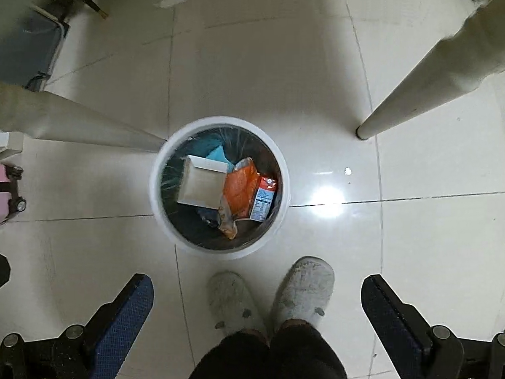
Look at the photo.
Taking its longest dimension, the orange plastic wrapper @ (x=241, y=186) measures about 10.8 cm.
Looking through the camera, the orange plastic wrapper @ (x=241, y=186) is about 48.1 cm away.
